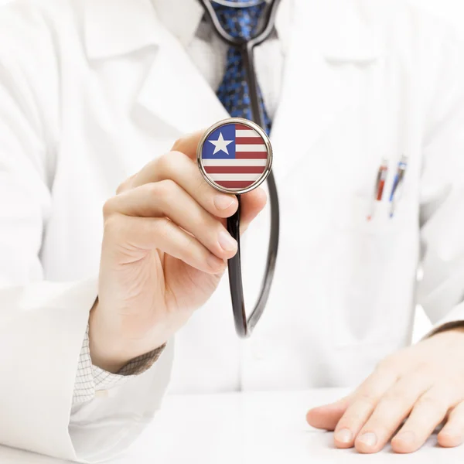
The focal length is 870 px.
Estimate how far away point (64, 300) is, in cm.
67.4
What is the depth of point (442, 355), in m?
0.71
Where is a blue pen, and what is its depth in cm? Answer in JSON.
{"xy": [397, 184], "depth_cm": 87.1}
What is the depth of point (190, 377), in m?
0.84
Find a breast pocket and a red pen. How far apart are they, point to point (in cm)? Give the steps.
Breast pocket: at (366, 271), depth ~ 88.4 cm
Red pen: at (379, 185), depth ~ 87.1 cm
Difference across the image ~ 8.8 cm
Depth difference = 88.4 - 87.1 = 1.3 cm
Distance = sqrt(difference across the image**2 + depth difference**2) = sqrt(8.8**2 + 1.3**2) = 8.9 cm
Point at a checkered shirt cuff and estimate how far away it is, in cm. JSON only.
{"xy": [104, 377], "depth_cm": 68.7}
